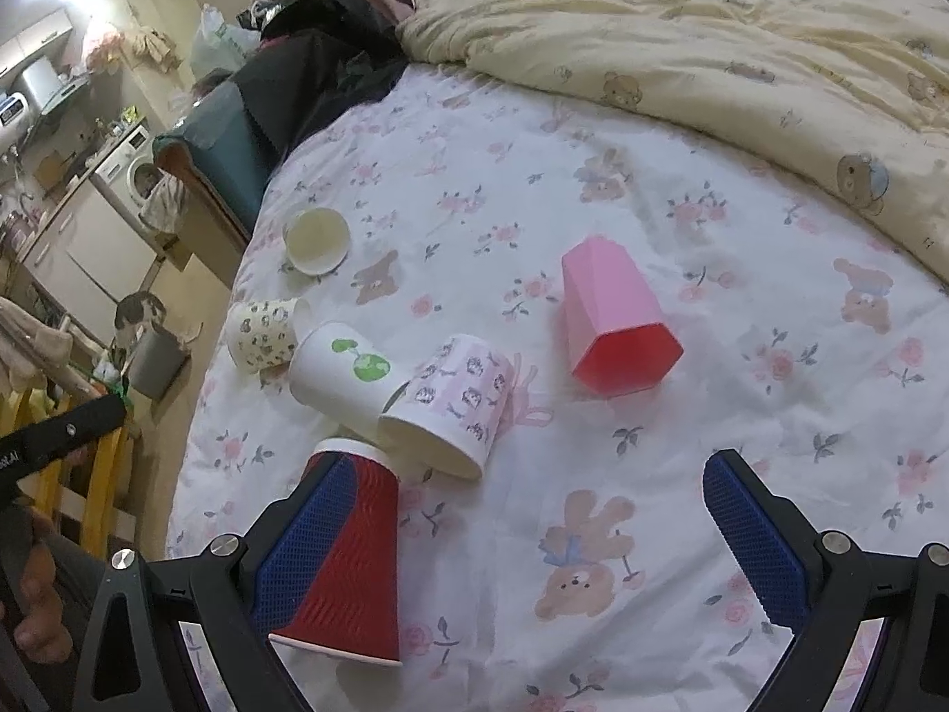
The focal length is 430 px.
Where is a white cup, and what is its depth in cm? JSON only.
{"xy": [341, 372], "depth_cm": 25.1}
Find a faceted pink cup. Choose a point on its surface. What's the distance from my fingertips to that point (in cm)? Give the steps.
Where the fingertips would meet: at (534, 451), depth ≈ 12.9 cm
Faceted pink cup: at (617, 317), depth ≈ 22.7 cm
Forward = object depth − fingertip depth = 22.7 − 12.9 = 9.8 cm
Right of the fingertips ≈ 4.6 cm
Down from the fingertips ≈ -4.5 cm
Straight-line distance = √(forward² + right² + down²) = √(9.8² + 4.6² + (-4.5)²) = 11.7 cm
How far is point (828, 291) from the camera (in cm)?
24.9
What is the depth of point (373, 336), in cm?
34.3
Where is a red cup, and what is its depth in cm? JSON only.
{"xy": [353, 566], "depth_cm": 17.8}
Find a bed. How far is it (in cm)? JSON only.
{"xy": [790, 289], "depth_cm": 26.1}
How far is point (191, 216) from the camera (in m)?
0.67
